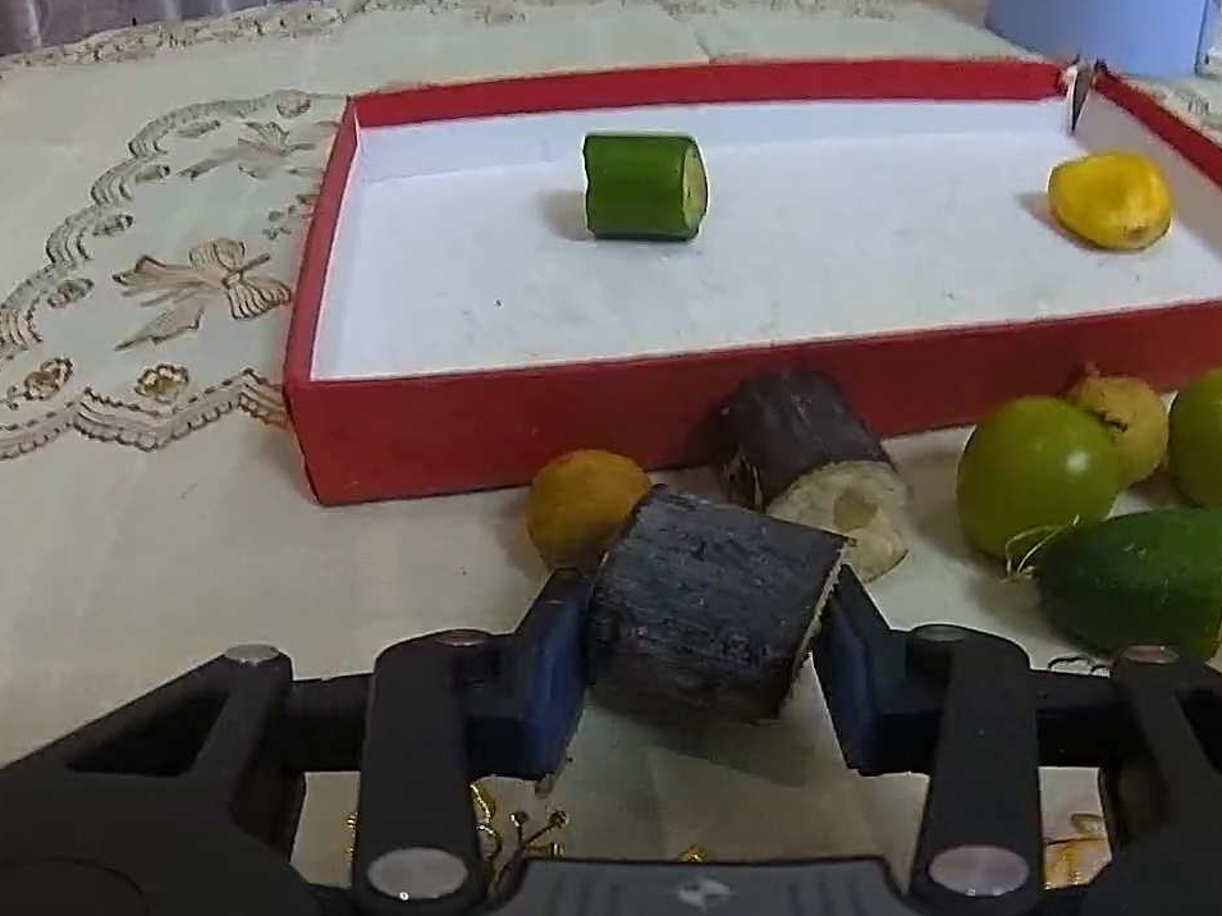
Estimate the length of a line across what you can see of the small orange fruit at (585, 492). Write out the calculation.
True span ≈ 2.5 cm
Opposite edges: (538, 557), (615, 452)
Span in the image = √((615 − 538)² + (557 − 452)²) = 130 px
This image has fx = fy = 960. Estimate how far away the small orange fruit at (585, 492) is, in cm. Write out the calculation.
Distance from the camera = focal length × true span / span in the image = 960 × 2.5 / 130 = 18.5 cm
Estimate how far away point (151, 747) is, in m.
0.078
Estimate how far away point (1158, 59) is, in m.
0.527
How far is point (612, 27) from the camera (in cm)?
52.9
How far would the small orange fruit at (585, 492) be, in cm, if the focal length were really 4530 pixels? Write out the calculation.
Distance from the camera = focal length × true span / span in the image = 4530 × 2.5 / 130 = 87.1 cm
